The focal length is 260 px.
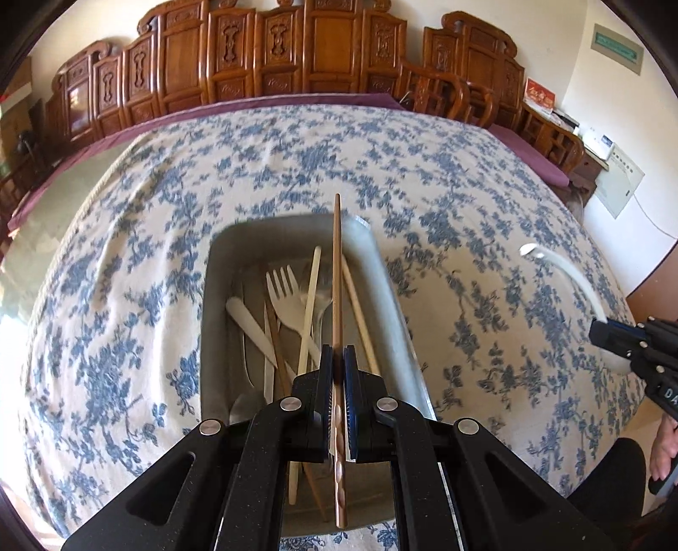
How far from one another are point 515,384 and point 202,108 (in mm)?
1330

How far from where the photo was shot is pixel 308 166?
0.336 meters

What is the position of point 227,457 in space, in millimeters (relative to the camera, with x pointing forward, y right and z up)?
(61, -33, -51)

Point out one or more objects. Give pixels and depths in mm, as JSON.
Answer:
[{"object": "white plastic fork", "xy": [285, 293], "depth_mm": 197}, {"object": "grey metal utensil box", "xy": [394, 305], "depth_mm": 160}, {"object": "brown wooden chopstick", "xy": [337, 276], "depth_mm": 151}]

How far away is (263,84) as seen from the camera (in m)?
0.877

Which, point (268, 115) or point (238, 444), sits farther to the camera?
point (268, 115)

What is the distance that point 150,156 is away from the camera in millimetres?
357

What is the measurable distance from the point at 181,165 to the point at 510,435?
54.3 centimetres

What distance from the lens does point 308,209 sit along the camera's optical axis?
283 millimetres

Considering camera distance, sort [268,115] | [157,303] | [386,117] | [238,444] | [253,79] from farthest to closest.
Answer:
[253,79]
[386,117]
[268,115]
[157,303]
[238,444]

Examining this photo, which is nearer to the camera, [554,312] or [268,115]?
[554,312]

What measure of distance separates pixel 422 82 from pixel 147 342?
3.751 ft

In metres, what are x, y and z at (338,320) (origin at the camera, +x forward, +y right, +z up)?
(0.137, 0.000, -0.017)

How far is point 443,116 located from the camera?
715 millimetres

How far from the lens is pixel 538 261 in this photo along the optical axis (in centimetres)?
28.0

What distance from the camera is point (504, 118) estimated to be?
106.3cm

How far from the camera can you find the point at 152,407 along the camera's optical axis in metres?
0.148

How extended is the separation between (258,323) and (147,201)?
0.865ft
